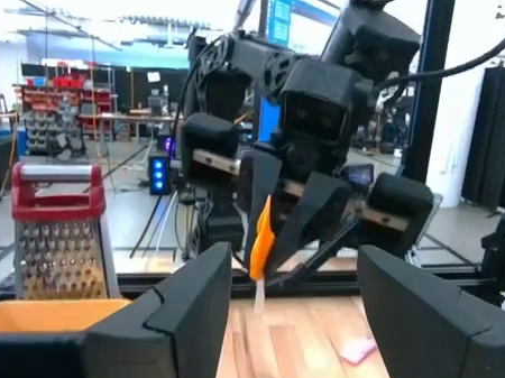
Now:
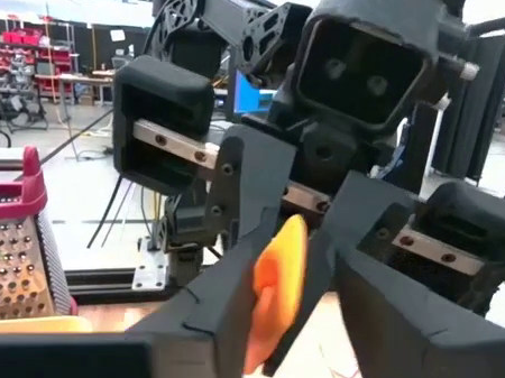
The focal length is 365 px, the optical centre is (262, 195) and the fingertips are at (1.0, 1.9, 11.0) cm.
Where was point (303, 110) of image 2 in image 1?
[289, 136]
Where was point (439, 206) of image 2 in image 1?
[374, 190]
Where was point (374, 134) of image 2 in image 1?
[332, 147]
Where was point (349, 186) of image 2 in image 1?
[312, 179]
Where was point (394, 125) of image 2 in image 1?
[346, 141]
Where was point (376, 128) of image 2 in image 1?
[333, 144]
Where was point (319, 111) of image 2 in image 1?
[297, 137]
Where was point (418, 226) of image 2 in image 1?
[367, 204]
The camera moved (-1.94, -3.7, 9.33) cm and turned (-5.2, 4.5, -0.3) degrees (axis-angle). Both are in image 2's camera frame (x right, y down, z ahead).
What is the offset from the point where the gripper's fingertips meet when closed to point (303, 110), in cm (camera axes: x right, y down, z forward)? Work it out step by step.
Match in image 1: (289, 136)
Lens distortion: small
With the camera's turn undone = (289, 136) rotated by (5.2, -4.5, 0.3) degrees = (261, 102)
Shift in x = 261 − 303 = -42 px
Pixels from centre = 261 − 262 = -1 px
Depth = (focal length × move right − pixels from centre × move ahead) ÷ shift = (365 × (-1.94) − (-1) × 9.33) ÷ (-42) = (-708.1 − (-9.33)) ÷ (-42) = -698.77 ÷ (-42) = 16.6 cm
Right of the camera = (x − centre x) × depth ÷ focal length = (303 − 262) × 16.6 ÷ 365 = 1.9 cm
Down from the camera = (y − centre y) × depth ÷ focal length = (110 − 195) × 16.6 ÷ 365 = -3.9 cm
From the fingertips = (right, down, depth) − fingertips = (1.9, -3.9, 16.6) − (1.0, 1.9, 11.0) = (0.9, -5.8, 5.6) cm
Between the fingers? no
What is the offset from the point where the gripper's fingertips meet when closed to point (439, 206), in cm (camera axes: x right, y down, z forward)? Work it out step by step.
Match in image 1: (374, 190)
Lens distortion: small
With the camera's turn undone = (374, 190) rotated by (5.2, -4.5, 0.3) degrees = (344, 158)
Shift in x = 344 − 439 = -95 px
Pixels from centre = 344 − 262 = 82 px
Depth = (focal length × move right − pixels from centre × move ahead) ÷ shift = (365 × (-1.94) − 82 × 9.33) ÷ (-95) = (-708.1 − 765.06) ÷ (-95) = -1473.16 ÷ (-95) = 15.5 cm
Right of the camera = (x − centre x) × depth ÷ focal length = (439 − 262) × 15.5 ÷ 365 = 7.5 cm
Down from the camera = (y − centre y) × depth ÷ focal length = (206 − 195) × 15.5 ÷ 365 = 0.5 cm
From the fingertips = (right, down, depth) − fingertips = (7.5, 0.5, 15.5) − (1.0, 1.9, 11.0) = (6.5, -1.4, 4.5) cm
Between the fingers? no
